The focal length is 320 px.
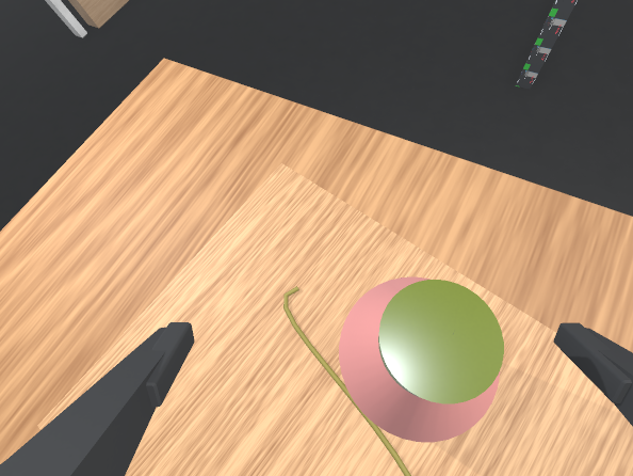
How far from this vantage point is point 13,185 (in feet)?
4.116

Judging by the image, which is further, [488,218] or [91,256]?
[91,256]

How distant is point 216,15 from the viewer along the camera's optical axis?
1485 mm

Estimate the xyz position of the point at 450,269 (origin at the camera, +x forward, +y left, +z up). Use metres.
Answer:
(0.239, -0.103, -0.025)

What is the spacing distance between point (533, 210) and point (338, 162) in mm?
167

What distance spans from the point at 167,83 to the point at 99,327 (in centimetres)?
27.5

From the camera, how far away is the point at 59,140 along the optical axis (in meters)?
1.315

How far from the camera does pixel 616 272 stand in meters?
0.218

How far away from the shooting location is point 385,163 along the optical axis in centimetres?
28.9

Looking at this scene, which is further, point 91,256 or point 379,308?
point 91,256

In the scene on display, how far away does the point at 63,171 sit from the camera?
0.352 meters

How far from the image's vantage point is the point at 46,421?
246mm

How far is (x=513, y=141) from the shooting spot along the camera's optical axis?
0.972 metres

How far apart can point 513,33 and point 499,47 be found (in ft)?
0.285

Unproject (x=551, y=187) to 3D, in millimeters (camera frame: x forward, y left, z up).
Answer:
(891, -680, 143)

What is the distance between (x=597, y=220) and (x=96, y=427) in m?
0.315

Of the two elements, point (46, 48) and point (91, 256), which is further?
point (46, 48)
